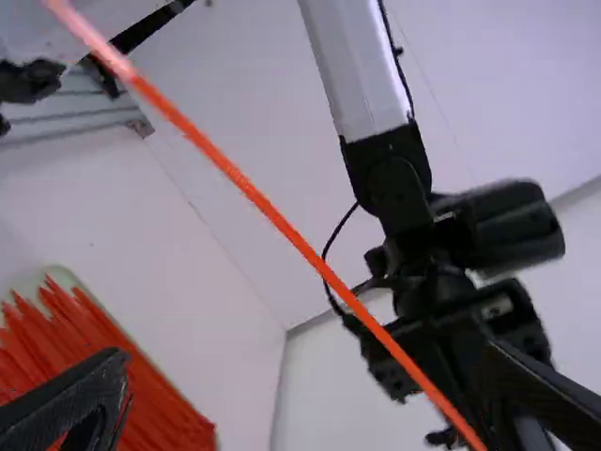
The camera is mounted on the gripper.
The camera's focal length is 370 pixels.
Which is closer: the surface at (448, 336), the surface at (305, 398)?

the surface at (448, 336)

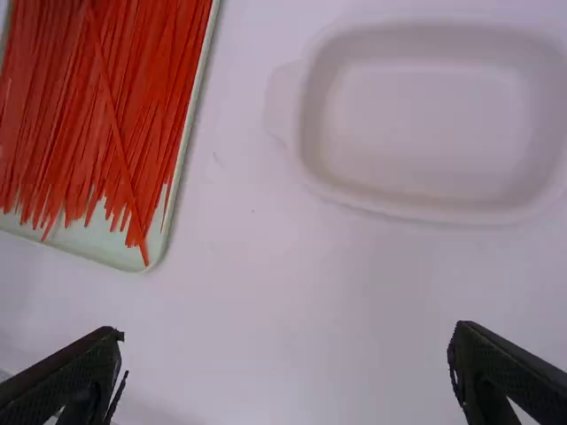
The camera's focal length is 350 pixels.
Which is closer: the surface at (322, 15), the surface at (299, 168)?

the surface at (299, 168)

